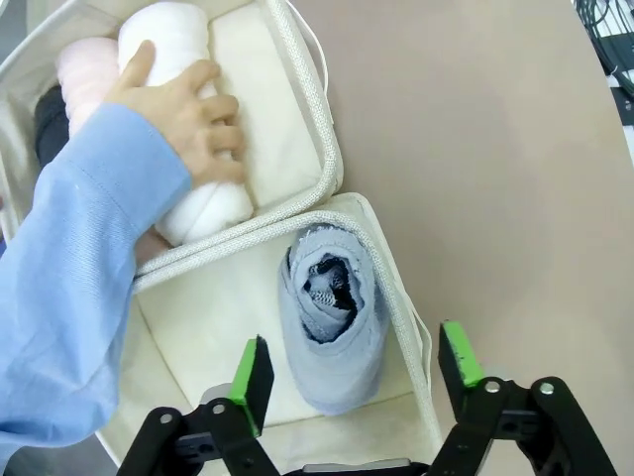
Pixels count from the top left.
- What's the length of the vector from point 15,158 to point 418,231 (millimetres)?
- approx. 394 mm
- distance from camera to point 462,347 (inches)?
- approx. 4.5 in
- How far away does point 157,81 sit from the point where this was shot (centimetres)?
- approx. 24.0 cm
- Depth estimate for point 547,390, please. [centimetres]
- approx. 8.4 cm
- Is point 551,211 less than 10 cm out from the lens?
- nope
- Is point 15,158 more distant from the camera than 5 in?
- yep
